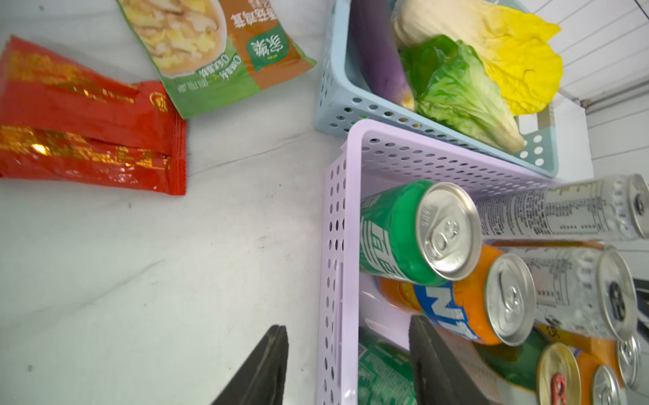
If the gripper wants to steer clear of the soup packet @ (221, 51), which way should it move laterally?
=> Right
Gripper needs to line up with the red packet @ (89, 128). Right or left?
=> Left
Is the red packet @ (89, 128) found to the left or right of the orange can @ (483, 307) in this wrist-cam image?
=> Left
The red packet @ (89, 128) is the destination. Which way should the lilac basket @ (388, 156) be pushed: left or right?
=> Left
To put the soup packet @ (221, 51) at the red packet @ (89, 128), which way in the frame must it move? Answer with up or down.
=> Down
